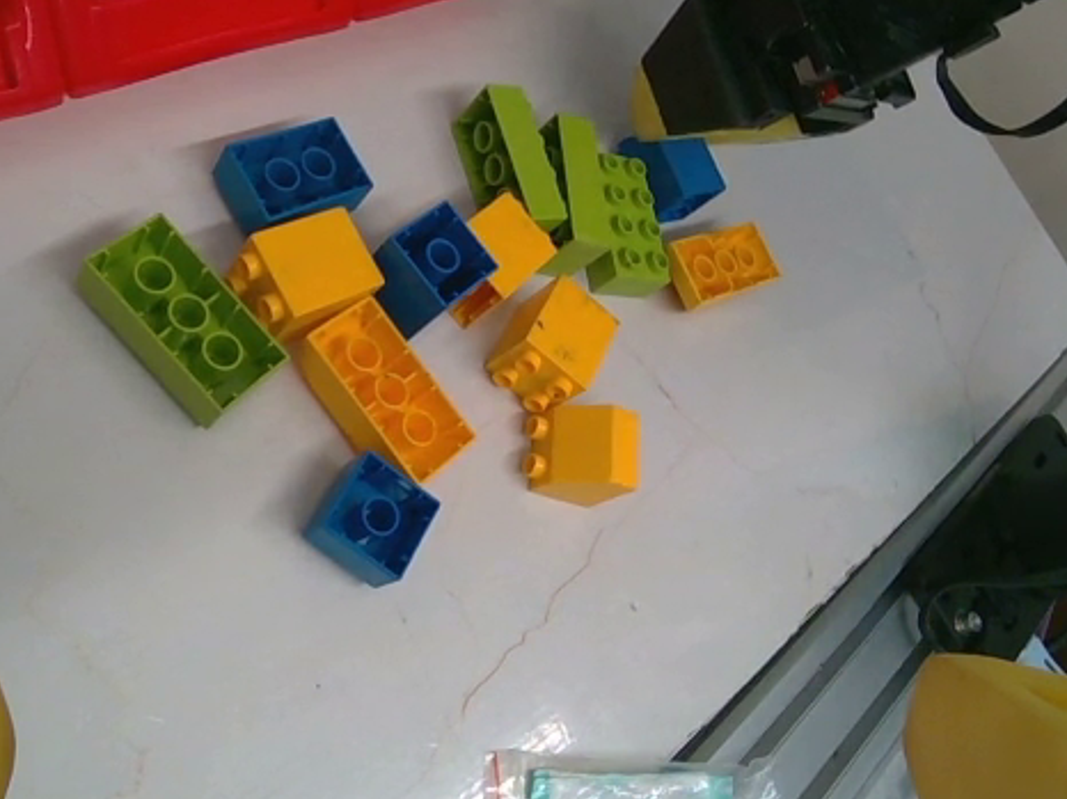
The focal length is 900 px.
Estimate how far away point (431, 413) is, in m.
0.322
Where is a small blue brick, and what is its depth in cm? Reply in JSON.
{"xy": [372, 523], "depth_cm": 30.2}
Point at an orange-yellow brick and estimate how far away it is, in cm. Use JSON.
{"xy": [360, 367], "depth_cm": 31.1}
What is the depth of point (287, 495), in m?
0.304
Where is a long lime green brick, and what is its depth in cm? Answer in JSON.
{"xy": [172, 310], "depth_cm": 29.2}
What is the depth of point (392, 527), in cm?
29.6
